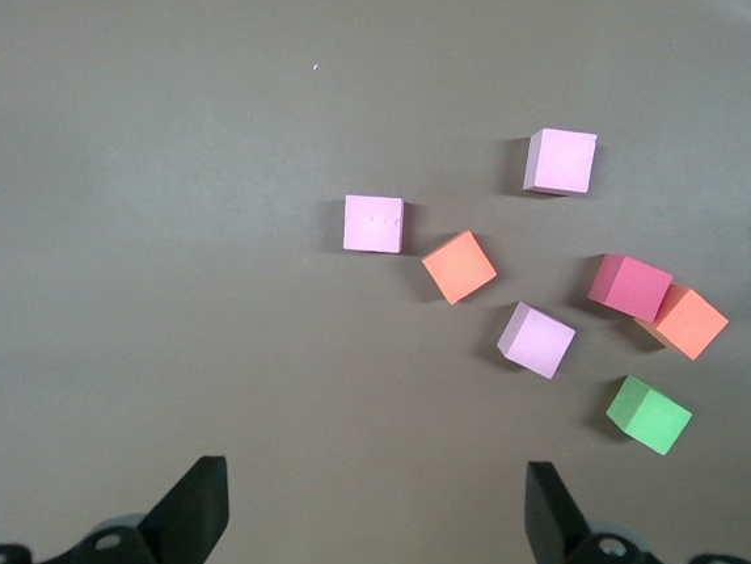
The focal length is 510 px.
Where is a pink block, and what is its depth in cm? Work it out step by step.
Position in the image: (534, 341)
Endpoints: (507, 326), (563, 354)
Size in pixels = √((563 − 507)² + (354 − 326)²) = 63 px
Real size ≈ 7.2 cm
Distance = focal length × real size ÷ size in pixels = 510 × 7.2 ÷ 63 = 58.3 cm
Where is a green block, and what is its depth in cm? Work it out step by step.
Position in the image: (645, 413)
Endpoints: (632, 437), (661, 393)
Size in pixels = √((661 − 632)² + (437 − 393)²) = 53 px
Real size ≈ 6.1 cm
Distance = focal length × real size ÷ size in pixels = 510 × 6.1 ÷ 53 = 58.7 cm
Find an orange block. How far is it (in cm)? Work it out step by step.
Position in the image: (459, 266)
Endpoints: (435, 282), (483, 252)
Size in pixels = √((483 − 435)² + (282 − 252)²) = 57 px
Real size ≈ 6.2 cm
Distance = focal length × real size ÷ size in pixels = 510 × 6.2 ÷ 57 = 55.5 cm
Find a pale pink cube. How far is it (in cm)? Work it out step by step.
Position in the image: (560, 155)
Endpoints: (528, 157), (590, 166)
Size in pixels = √((590 − 528)² + (166 − 157)²) = 63 px
Real size ≈ 6.8 cm
Distance = focal length × real size ÷ size in pixels = 510 × 6.8 ÷ 63 = 55.0 cm
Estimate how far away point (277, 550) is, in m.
0.67
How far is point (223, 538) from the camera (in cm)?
67.0
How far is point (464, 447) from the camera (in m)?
0.65
